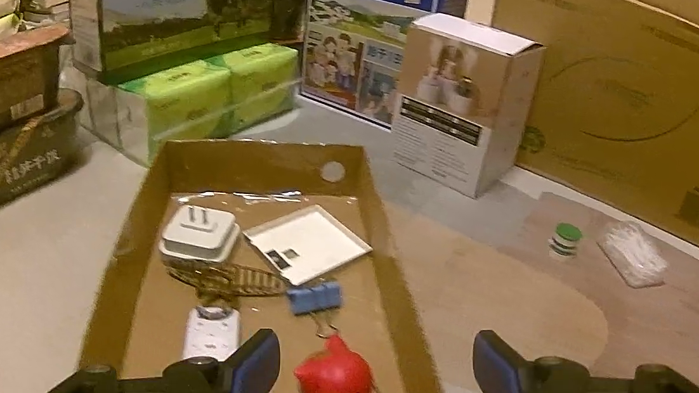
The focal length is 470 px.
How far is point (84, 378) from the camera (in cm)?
8.0
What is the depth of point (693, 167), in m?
0.50
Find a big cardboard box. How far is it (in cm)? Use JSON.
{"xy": [658, 76], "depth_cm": 48.3}
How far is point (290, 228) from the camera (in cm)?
45.5
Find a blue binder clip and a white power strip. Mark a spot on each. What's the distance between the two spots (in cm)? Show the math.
Blue binder clip: at (315, 298), depth ≈ 36.8 cm
White power strip: at (212, 333), depth ≈ 32.4 cm
Difference in the image plane ≈ 7.5 cm
Depth difference = 36.8 - 32.4 = 4.4 cm
Total distance = √(difference in the image plane² + depth difference²) = √(7.5² + 4.4²) = 8.7 cm
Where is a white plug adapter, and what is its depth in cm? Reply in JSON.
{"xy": [199, 234], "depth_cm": 38.5}
